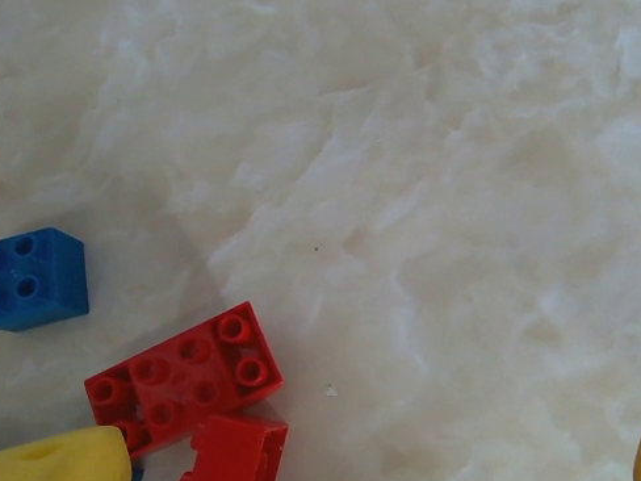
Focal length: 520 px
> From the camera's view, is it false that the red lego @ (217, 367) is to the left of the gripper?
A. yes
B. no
B. no
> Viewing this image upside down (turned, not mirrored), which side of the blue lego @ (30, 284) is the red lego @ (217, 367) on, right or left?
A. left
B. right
A. left
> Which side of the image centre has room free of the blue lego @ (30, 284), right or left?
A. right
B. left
A. right
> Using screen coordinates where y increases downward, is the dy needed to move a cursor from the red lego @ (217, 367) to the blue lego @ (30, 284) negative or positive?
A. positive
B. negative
B. negative
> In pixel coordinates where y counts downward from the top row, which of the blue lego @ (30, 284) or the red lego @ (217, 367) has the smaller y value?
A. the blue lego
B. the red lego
A. the blue lego
